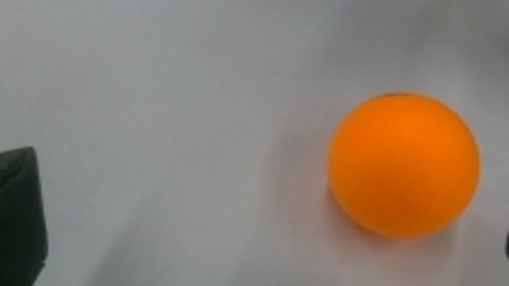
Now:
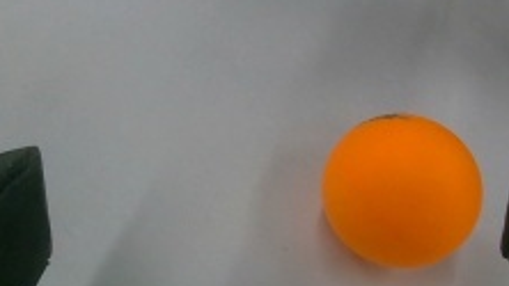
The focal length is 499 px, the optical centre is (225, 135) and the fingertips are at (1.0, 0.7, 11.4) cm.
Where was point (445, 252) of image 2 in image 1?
[446, 222]
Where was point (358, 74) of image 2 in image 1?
[361, 66]
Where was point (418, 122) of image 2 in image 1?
[418, 99]
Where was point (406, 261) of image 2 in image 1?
[410, 232]
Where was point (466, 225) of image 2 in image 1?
[465, 195]
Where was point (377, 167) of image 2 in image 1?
[381, 139]
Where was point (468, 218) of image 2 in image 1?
[467, 188]
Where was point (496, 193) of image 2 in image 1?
[498, 179]
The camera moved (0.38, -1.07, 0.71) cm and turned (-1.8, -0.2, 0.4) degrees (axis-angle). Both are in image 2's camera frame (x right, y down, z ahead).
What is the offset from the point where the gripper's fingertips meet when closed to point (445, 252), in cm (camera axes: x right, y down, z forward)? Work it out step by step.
In image 1: (446, 222)
Lens distortion: small
Corrected for the turn = (446, 222) rotated by (1.8, 0.2, -0.4) degrees = (448, 205)
Disparity in y = 205 - 252 = -47 px
Pixels from centre = 205 - 135 = 70 px
Depth = (focal length × move down - pixels from centre × move ahead) / disparity = (499 × (-1.07) - 70 × 0.71) / (-47) = (-533.93 - 49.7) / (-47) = -583.63 / (-47) = 12.4 cm
Right of the camera = (x - centre x) × depth / focal length = (445 - 225) × 12.4 / 499 = 5.5 cm
Down from the camera = (y - centre y) × depth / focal length = (252 - 135) × 12.4 / 499 = 2.9 cm
Offset = (right, down, depth) - fingertips = (5.5, 2.9, 12.4) - (1.0, 0.7, 11.4) = (4.5, 2.2, 1.0) cm
Between the fingers? no
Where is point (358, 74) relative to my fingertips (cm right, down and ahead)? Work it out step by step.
In image 1: (361, 66)
Lens distortion: small
Corrected for the turn = (361, 66) rotated by (1.8, 0.2, -0.4) degrees = (363, 49)
Disparity in y = 49 - 74 = -25 px
Pixels from centre = 49 - 135 = -86 px
Depth = (focal length × move down - pixels from centre × move ahead) / disparity = (499 × (-1.07) - (-86) × 0.71) / (-25) = (-533.93 - (-61.06)) / (-25) = -472.87 / (-25) = 18.9 cm
Right of the camera = (x - centre x) × depth / focal length = (358 - 225) × 18.9 / 499 = 5.0 cm
Down from the camera = (y - centre y) × depth / focal length = (74 - 135) × 18.9 / 499 = -2.3 cm
Offset = (right, down, depth) - fingertips = (5.0, -2.3, 18.9) - (1.0, 0.7, 11.4) = (4.0, -3.0, 7.5) cm
Between the fingers? no
